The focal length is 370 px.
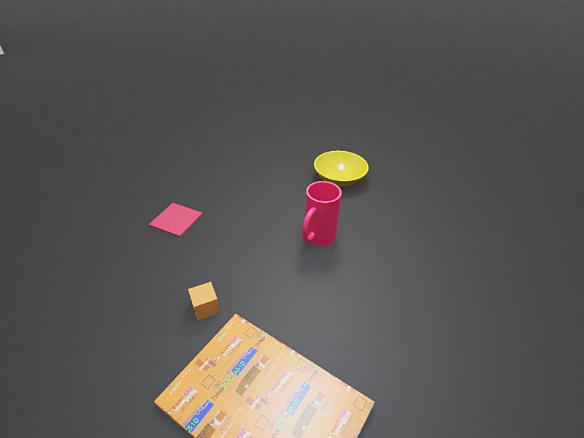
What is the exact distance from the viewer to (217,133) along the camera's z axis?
1.085 metres

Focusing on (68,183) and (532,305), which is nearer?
(532,305)

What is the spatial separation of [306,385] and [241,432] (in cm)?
10.6

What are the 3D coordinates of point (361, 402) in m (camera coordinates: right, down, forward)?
(0.096, 0.253, 0.513)

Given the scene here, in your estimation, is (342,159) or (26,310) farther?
(342,159)

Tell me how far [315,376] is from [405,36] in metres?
1.791

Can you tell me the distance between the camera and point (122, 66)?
1.474 metres

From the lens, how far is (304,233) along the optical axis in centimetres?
69.3

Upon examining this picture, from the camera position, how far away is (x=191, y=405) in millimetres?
507

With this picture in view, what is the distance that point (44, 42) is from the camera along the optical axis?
168.4 centimetres

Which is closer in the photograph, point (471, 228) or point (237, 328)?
point (237, 328)

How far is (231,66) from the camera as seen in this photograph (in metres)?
1.496

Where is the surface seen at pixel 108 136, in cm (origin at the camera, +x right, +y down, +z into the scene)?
(-52.6, -23.7, 106.8)

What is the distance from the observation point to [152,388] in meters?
0.535

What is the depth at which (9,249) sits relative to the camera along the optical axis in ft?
2.408

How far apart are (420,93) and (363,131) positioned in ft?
1.230

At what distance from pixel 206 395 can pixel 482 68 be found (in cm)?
158.8

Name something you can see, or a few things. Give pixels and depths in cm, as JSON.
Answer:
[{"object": "mug", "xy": [321, 213], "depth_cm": 69.4}, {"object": "book", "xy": [260, 391], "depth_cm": 52.2}, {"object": "bowl", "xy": [341, 168], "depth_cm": 94.9}, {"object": "tile", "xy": [176, 220], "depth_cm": 79.8}]
